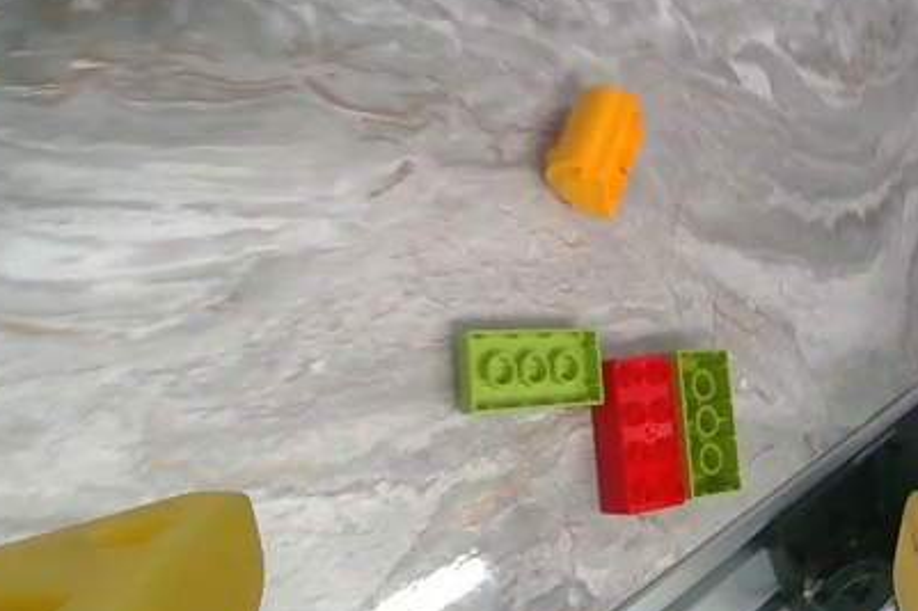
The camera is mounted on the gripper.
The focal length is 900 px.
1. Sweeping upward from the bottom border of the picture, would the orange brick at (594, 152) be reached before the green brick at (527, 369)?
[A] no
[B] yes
[A] no
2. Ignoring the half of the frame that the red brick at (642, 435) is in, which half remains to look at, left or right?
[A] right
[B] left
[B] left
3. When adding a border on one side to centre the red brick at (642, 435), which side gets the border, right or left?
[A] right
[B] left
[A] right
